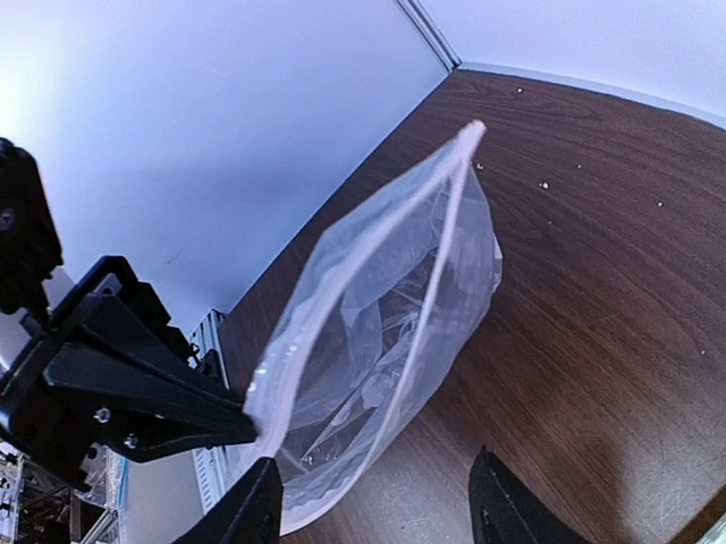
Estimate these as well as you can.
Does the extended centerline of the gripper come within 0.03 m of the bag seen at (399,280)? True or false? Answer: False
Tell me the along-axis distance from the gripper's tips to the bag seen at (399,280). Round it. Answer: 3 cm
